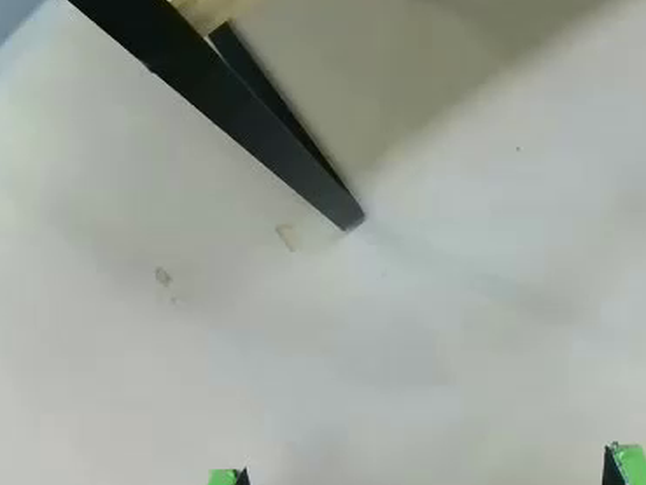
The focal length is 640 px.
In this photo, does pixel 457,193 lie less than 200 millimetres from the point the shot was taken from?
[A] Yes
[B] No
B
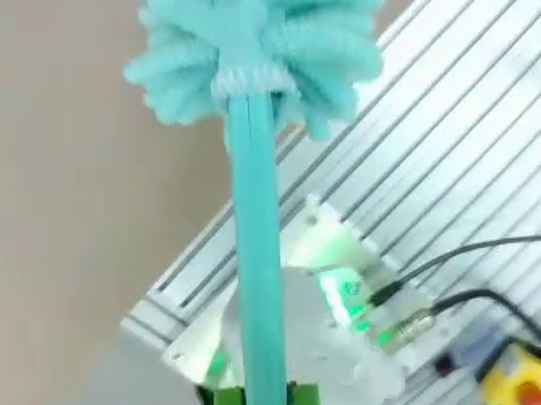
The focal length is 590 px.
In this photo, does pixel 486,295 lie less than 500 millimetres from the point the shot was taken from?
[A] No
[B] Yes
A
